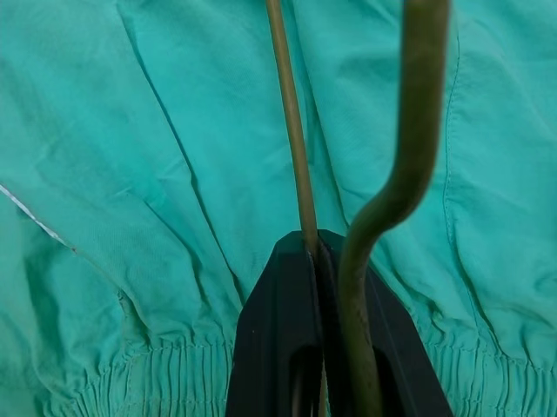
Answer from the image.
Checking: how far is point x=301, y=13 from my camera right now in inches?
Answer: 5.0 in
For point x=248, y=345 and point x=318, y=164, which is farther from the camera?
Answer: point x=318, y=164
Between point x=301, y=13 and point x=217, y=173, how far is it in inches?
Answer: 2.7 in
Between point x=331, y=77 and point x=224, y=209, what's the distance in inches?
Answer: 2.5 in
Is point x=126, y=281 more than 7.6 in from where the picture was taken? (yes/no)
Answer: no
How far away does point x=331, y=77 sit from the point where this was shot in inches?
Answer: 5.1 in
Tell me if point x=224, y=209 is nearer to the camera than 8 in. (yes/no)
Answer: yes
What's the range from the camera to point x=217, y=173 in inches?
Answer: 5.2 in
